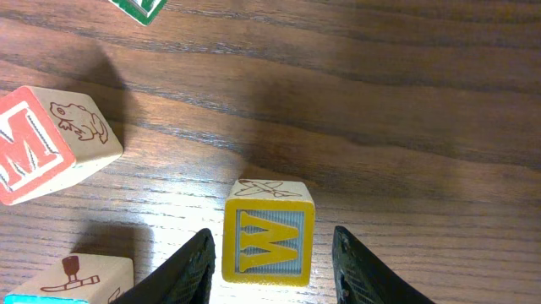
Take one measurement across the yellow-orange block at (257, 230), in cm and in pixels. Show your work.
Physical size ≈ 2.8 cm
Edge pixels: (224, 229), (312, 234)
Size in the image = √((312 - 224)² + (234 - 229)²) = 88 px
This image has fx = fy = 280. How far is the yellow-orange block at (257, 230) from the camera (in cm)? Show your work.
Distance = focal length × physical size / size in the image = 280 × 2.8 / 88 = 8.9 cm
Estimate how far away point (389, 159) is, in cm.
11.7
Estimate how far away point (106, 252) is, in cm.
12.3
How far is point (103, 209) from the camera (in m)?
0.121
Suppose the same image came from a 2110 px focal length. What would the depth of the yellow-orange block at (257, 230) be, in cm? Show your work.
Distance = focal length × physical size / size in the image = 2110 × 2.8 / 88 = 67.1 cm
